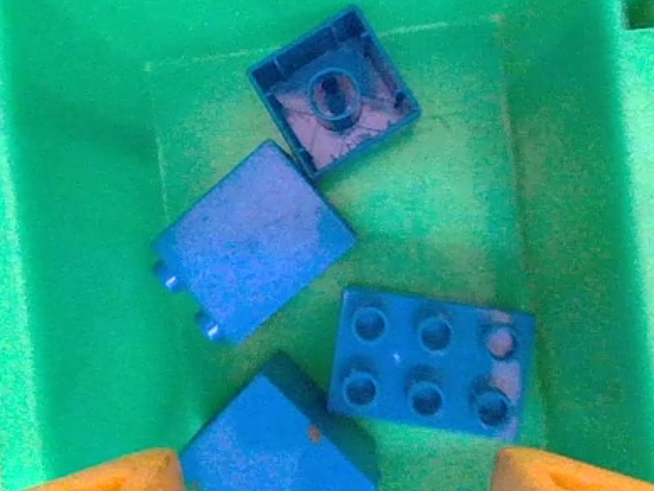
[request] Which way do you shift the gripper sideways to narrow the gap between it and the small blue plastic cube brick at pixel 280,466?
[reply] left
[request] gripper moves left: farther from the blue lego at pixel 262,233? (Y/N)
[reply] N
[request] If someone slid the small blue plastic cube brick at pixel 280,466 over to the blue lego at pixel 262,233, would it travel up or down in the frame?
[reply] up
